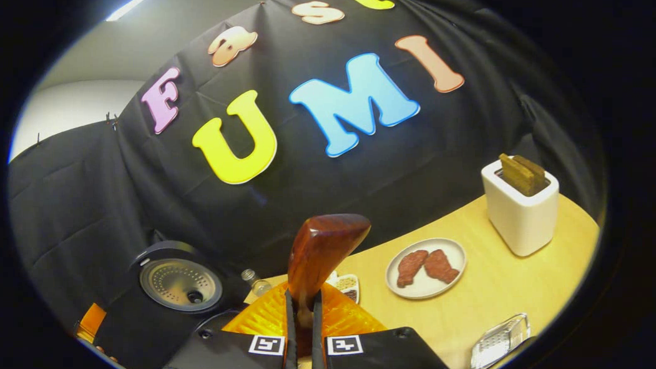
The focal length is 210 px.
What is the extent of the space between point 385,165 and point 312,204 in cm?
29.6

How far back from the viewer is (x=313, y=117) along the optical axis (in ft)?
2.090

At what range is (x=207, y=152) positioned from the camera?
2.253 feet

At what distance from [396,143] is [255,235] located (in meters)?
0.673

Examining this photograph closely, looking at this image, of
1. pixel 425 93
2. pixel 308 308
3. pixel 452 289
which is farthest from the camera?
pixel 425 93

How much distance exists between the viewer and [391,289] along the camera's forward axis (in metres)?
0.398

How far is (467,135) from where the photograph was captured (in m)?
0.581

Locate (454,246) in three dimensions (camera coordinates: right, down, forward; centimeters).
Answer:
(32.9, 16.9, 41.5)

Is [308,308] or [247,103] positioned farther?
[247,103]

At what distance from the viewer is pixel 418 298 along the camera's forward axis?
32.8 cm

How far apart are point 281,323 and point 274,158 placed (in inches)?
25.92

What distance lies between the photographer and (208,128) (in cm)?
66.0

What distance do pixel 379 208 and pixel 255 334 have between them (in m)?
0.654

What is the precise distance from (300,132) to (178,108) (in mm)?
607

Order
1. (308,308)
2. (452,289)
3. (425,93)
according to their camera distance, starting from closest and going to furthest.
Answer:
(308,308) → (452,289) → (425,93)

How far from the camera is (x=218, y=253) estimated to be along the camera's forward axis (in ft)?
2.709

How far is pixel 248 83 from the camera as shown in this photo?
62.3 cm

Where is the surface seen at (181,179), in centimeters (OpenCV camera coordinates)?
(-67.1, -3.8, 74.6)

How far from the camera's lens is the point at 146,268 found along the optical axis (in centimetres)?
24.9

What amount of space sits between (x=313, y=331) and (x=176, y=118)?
999mm

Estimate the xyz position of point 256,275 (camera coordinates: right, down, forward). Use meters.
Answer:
(-0.232, 0.343, 0.571)

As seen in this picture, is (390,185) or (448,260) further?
(390,185)
